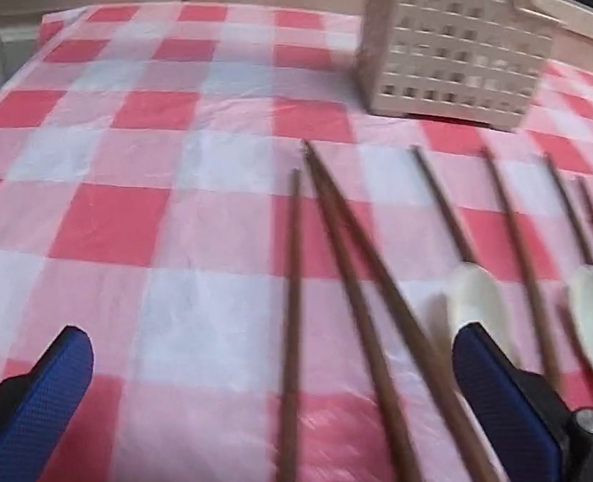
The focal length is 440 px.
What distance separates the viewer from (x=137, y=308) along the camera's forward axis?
184 millimetres

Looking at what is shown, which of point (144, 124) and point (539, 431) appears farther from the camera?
point (144, 124)

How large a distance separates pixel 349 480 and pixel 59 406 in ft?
0.345

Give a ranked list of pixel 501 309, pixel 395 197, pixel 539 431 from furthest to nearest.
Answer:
pixel 395 197, pixel 501 309, pixel 539 431

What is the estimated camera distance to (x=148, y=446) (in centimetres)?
14.3

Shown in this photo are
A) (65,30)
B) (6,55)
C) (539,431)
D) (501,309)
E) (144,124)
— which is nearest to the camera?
(539,431)

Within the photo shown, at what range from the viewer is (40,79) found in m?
0.317

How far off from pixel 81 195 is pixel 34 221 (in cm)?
3.2

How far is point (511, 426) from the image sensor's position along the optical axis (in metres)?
0.082

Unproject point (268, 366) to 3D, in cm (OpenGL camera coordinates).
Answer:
(-1.1, -5.1, -17.4)

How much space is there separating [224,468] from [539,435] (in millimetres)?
111

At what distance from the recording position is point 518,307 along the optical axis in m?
0.208

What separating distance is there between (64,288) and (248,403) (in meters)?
0.100

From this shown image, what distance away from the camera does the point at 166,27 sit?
0.416 metres

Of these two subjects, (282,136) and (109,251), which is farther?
(282,136)

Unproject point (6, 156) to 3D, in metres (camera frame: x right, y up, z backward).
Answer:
(-0.193, 0.053, -0.242)

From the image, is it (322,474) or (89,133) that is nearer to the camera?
(322,474)

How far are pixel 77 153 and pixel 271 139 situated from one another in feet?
0.420

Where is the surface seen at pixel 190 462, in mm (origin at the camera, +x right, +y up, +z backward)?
(-37, -81, -142)

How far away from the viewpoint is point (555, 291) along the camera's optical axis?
8.60 inches

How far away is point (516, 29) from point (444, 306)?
21.6cm

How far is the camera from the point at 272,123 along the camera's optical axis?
0.976ft

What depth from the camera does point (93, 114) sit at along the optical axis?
286mm
